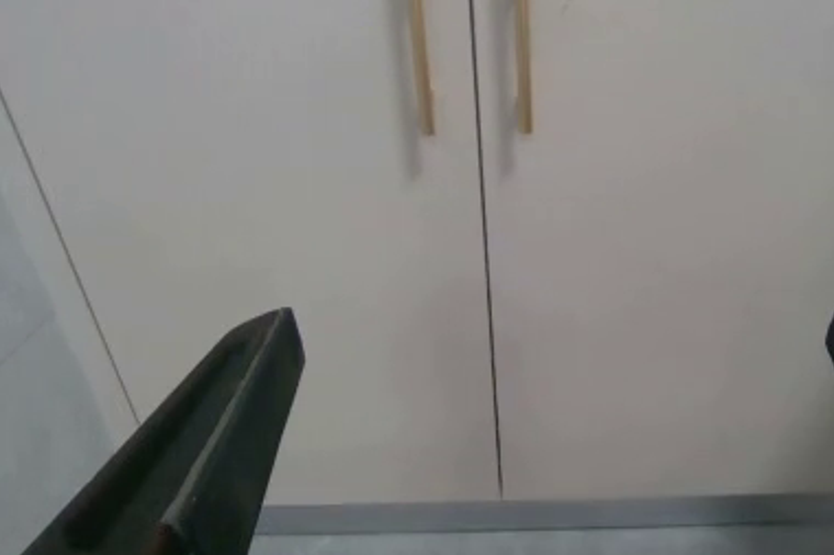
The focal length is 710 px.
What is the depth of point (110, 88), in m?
0.556
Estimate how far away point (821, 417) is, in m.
0.753
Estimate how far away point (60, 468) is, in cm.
68.3
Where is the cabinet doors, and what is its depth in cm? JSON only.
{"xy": [475, 198], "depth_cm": 61.3}
